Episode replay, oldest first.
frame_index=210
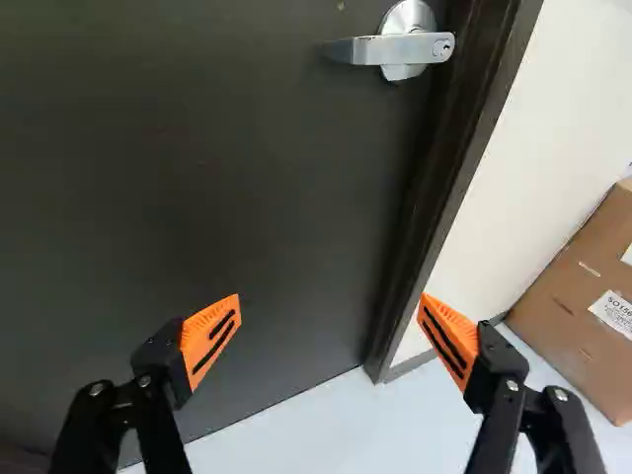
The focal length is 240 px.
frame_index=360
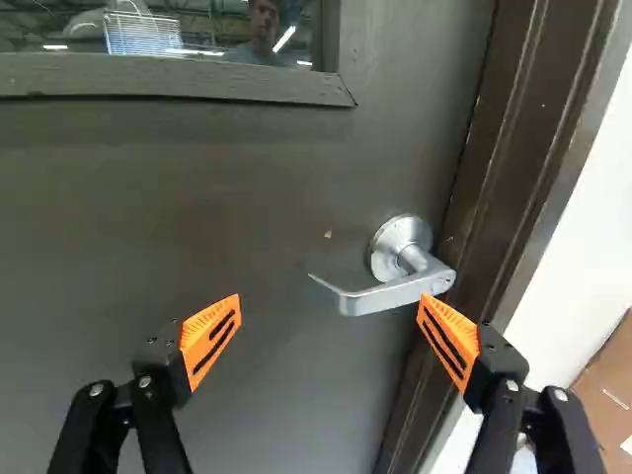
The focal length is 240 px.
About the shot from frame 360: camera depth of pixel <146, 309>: 196 mm
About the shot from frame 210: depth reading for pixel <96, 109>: 223 mm
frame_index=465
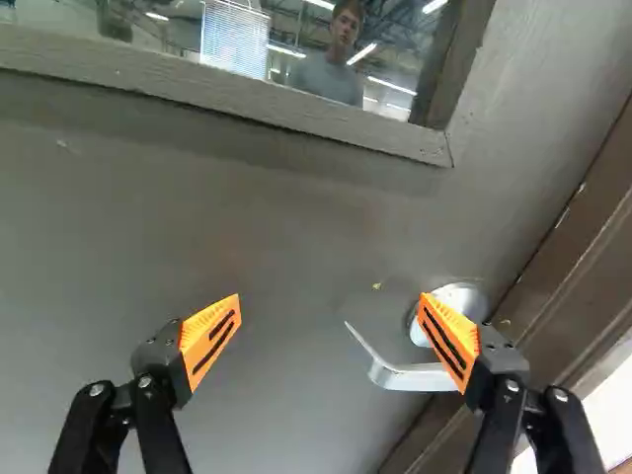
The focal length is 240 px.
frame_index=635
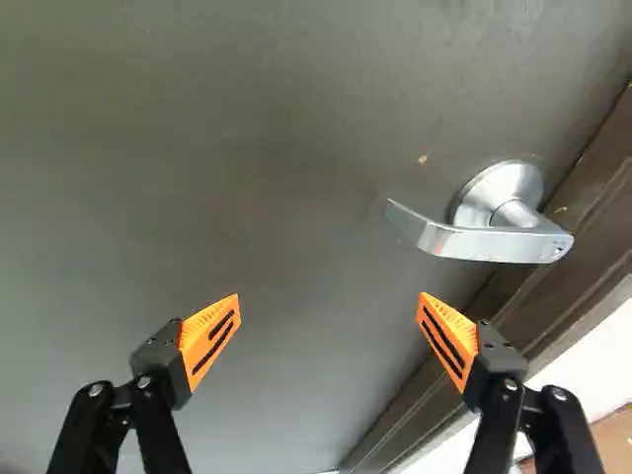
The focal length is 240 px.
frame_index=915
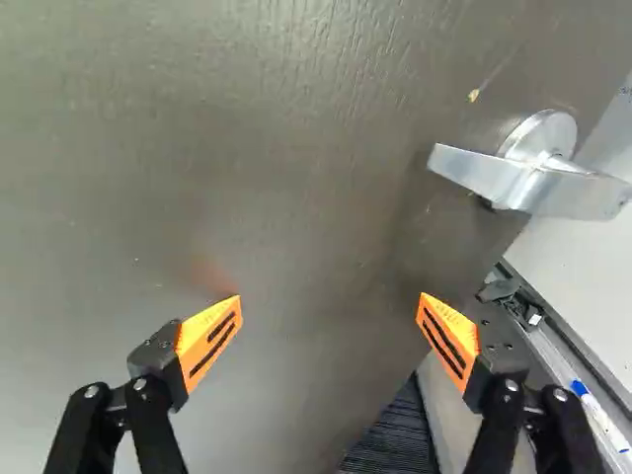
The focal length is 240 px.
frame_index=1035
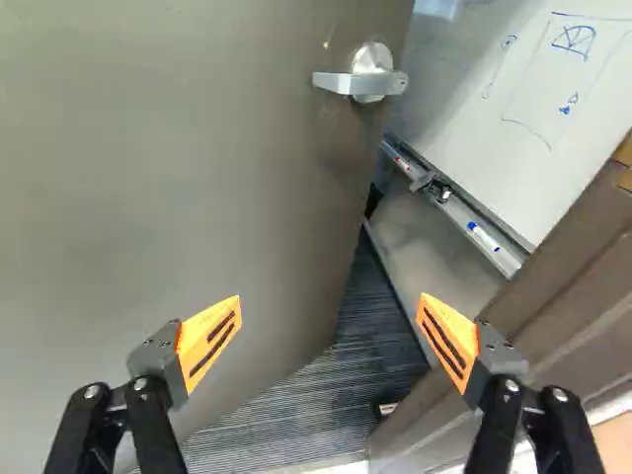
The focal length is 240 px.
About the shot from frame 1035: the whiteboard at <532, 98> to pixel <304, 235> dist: 626 mm
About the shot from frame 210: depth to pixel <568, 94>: 356 mm
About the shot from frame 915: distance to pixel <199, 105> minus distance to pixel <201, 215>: -25 mm
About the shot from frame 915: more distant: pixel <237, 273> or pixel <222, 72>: pixel <237, 273>
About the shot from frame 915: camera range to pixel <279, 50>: 103 mm
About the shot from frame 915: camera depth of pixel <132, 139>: 108 mm
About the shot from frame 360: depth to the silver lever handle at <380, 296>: 201 mm
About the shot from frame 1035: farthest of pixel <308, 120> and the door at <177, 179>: pixel <308, 120>
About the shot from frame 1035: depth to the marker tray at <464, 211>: 745 mm
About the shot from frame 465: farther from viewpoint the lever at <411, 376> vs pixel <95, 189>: the lever at <411, 376>
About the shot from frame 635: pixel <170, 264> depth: 210 mm
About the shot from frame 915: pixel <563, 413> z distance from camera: 90 mm
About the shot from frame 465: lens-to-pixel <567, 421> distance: 87 mm
